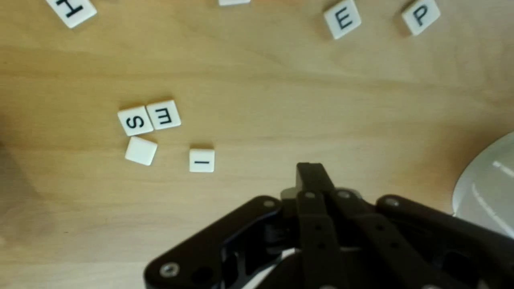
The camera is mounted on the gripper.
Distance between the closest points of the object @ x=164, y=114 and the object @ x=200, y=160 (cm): 2.3
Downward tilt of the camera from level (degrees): 59
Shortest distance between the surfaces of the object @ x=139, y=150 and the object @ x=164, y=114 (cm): 1.2
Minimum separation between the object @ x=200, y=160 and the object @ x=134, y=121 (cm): 3.1
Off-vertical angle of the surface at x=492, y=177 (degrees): 28
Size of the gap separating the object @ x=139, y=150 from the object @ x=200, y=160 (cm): 2.4
